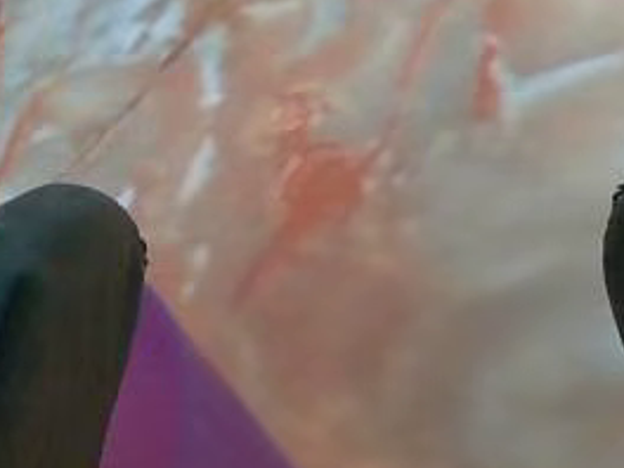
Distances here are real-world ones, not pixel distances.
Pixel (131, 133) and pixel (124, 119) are 1 cm apart.
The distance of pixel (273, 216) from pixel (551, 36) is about 9 cm.
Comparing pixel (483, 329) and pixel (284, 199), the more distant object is pixel (284, 199).
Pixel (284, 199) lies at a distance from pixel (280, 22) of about 7 cm.
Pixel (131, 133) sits 31 cm from the camera.
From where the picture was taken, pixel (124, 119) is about 32 cm away.
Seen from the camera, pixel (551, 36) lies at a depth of 25 cm.
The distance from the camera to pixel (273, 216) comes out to 26 cm.
